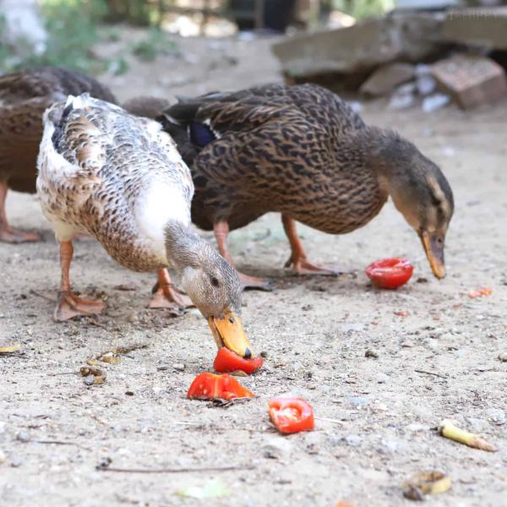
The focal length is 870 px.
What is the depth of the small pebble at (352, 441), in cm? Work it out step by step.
Edge pixels: (341, 440), (362, 440)
Real size ≈ 7.6 cm
Size in pixels = 362 - 341 = 21 px
Depth = focal length · real size / size in pixels = 870 · 7.6 / 21 = 314.9 cm
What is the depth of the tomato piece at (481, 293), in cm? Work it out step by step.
Edge pixels: (467, 295), (491, 290)
Real size ≈ 14.8 cm
Size in pixels = √((491 - 467)² + (295 - 290)²) = 25 px
Depth = focal length · real size / size in pixels = 870 · 14.8 / 25 = 515.0 cm
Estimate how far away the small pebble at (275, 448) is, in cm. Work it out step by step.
Edge pixels: (262, 447), (292, 447)
Real size ≈ 10.7 cm
Size in pixels = 292 - 262 = 30 px
Depth = focal length · real size / size in pixels = 870 · 10.7 / 30 = 310.3 cm
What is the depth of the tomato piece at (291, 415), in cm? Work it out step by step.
Edge pixels: (268, 415), (314, 415)
Real size ≈ 17.1 cm
Size in pixels = 314 - 268 = 46 px
Depth = focal length · real size / size in pixels = 870 · 17.1 / 46 = 323.4 cm
